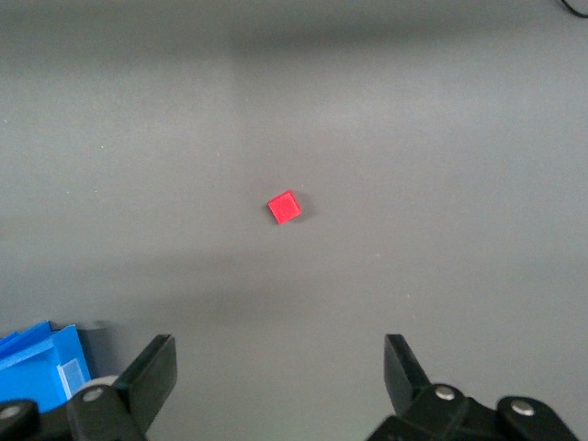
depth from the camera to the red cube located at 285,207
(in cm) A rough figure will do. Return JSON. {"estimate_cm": 54}
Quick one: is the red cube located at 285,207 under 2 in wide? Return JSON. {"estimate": true}
